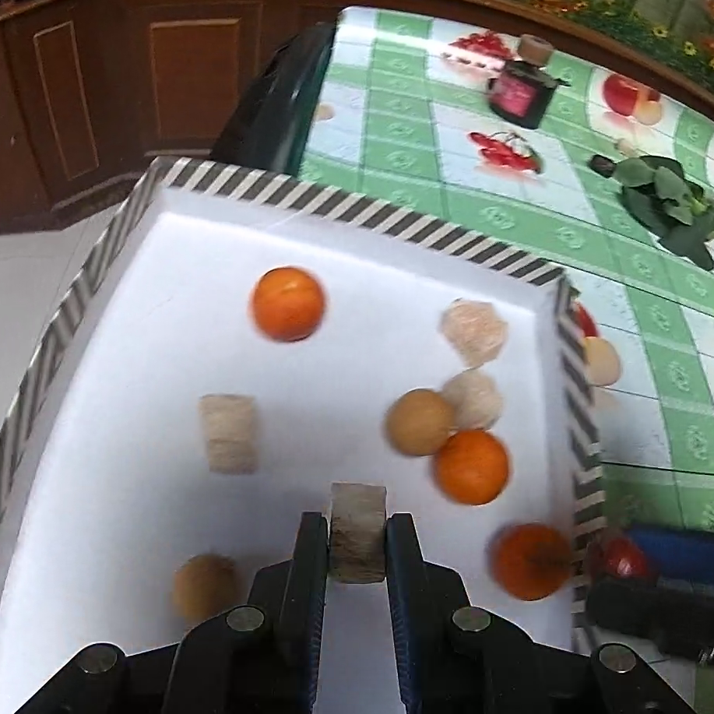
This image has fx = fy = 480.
- From the camera's view, a person staring at the tan ball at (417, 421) hears 'look at the pale fuzzy block at (226, 417)'. Which way do they turn, left or right?
A: right
B: left
- B
- If a detector's box for the tan ball landed squarely on the pale fuzzy block at (226, 417), is the box displaced to the left or right of where it belongs?
A: right
B: left
- B
